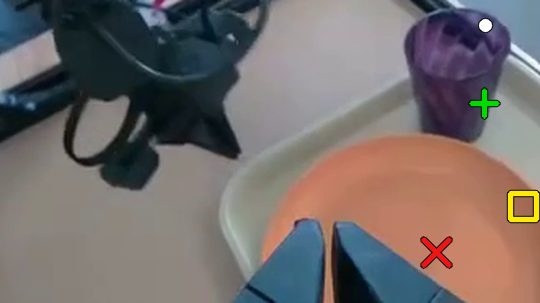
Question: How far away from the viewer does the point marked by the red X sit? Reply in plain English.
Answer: Depth: 46.8 cm.

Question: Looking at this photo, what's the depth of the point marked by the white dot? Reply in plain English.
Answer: Looks like 49.7 cm.

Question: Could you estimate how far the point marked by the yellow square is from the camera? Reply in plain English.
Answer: Roughly 45.8 cm from the viewpoint.

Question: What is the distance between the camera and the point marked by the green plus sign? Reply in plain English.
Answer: Its depth is about 49.2 cm.

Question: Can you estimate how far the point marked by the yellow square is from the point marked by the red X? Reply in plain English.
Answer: Straight line: 8.6 cm.

